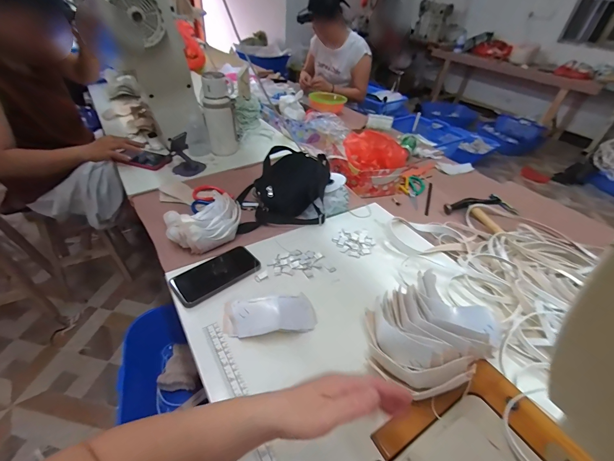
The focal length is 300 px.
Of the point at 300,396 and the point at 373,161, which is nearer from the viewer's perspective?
the point at 300,396

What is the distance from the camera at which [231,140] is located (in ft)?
3.015

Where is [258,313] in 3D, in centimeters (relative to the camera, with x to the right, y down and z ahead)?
(-7.6, 12.8, 46.4)

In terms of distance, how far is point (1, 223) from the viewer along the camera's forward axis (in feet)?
3.969

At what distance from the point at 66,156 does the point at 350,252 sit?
33.00 inches

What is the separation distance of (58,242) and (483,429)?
176.5cm

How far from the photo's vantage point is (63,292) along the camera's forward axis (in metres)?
1.364

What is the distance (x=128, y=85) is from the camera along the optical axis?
1.180 metres

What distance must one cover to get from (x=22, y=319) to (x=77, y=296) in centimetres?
22.0

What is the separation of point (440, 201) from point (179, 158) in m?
0.818

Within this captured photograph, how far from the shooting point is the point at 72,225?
52.99 inches

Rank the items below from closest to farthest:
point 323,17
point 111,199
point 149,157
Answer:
1. point 149,157
2. point 111,199
3. point 323,17

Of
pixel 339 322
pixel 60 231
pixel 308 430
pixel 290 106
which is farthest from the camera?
pixel 60 231

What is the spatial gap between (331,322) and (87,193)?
101.8 centimetres

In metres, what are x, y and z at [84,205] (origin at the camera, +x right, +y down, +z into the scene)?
(-0.797, -0.088, 1.070)

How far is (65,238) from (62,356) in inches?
22.57

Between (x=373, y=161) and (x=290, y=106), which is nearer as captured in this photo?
(x=373, y=161)

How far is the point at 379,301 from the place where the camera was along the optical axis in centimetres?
49.2

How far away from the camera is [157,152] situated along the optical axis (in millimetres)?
945

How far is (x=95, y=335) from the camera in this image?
1.198 meters

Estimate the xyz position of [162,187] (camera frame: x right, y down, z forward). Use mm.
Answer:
(-374, -110, 770)

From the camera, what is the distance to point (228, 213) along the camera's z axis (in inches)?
26.41

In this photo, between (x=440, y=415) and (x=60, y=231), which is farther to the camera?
(x=60, y=231)
